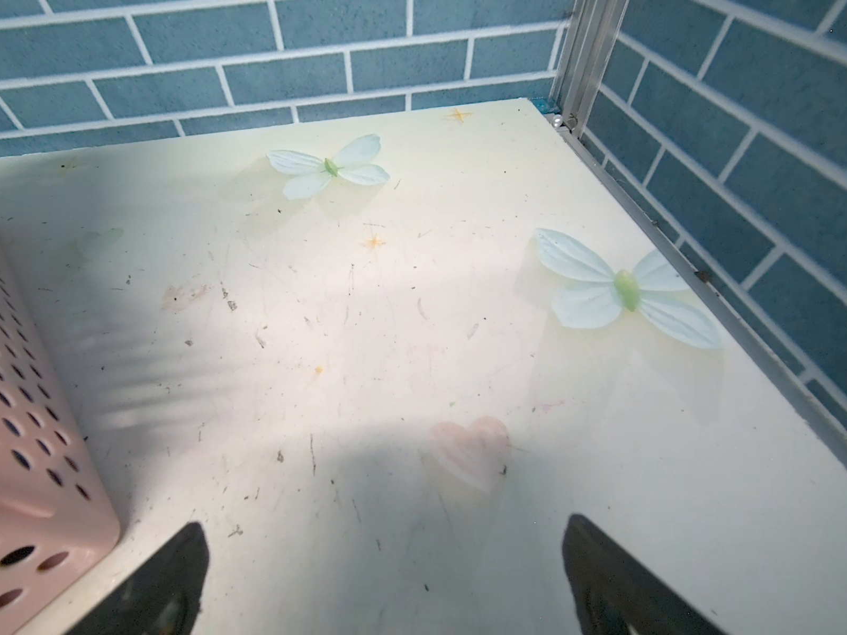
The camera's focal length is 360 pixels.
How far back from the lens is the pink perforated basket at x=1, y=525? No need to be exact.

4 inches.

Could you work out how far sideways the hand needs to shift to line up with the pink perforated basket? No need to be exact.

4 inches to the left.

